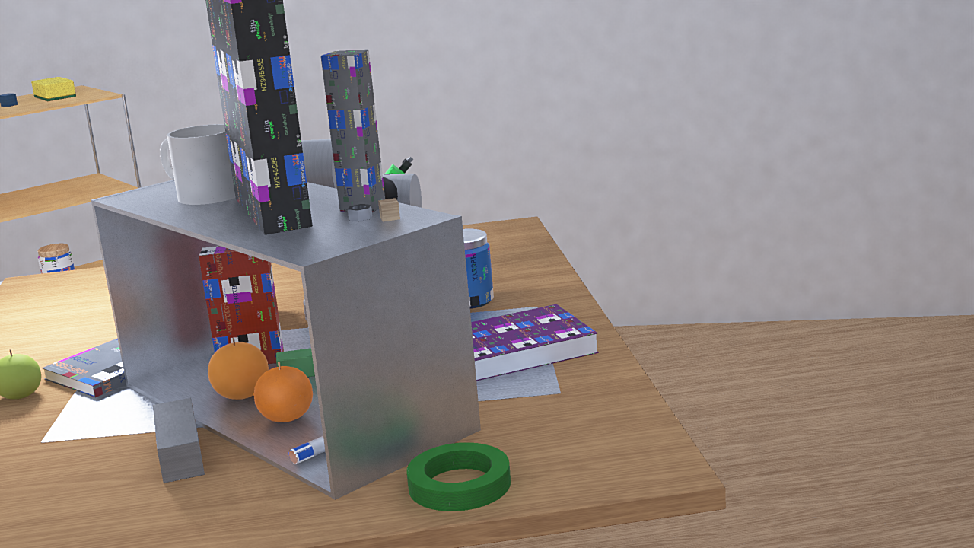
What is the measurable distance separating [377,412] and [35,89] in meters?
1.93

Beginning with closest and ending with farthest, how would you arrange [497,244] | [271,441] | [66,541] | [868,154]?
[66,541] < [271,441] < [497,244] < [868,154]

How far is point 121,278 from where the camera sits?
5.366 ft

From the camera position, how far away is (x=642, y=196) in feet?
13.65

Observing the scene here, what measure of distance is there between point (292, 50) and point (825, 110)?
184.2 centimetres

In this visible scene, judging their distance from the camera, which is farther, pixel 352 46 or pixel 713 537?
pixel 352 46

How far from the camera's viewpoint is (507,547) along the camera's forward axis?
2961 mm

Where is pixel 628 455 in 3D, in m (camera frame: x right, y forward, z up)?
(0.162, 1.362, -0.209)

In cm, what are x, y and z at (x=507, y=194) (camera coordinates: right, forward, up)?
(7.4, 421.6, 28.3)

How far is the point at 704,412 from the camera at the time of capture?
11.805 feet

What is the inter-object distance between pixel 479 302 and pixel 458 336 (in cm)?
46.6

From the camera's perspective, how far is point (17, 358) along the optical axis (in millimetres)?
1650

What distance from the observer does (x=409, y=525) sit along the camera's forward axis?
4.110 ft

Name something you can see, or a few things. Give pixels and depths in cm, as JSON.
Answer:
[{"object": "cube", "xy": [389, 209], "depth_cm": 137.0}, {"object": "book", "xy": [529, 340], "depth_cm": 164.0}]

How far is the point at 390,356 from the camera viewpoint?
1333mm

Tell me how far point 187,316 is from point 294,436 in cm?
34.8

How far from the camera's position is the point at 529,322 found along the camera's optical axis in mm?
1706

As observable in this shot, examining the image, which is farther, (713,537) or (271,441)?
(713,537)
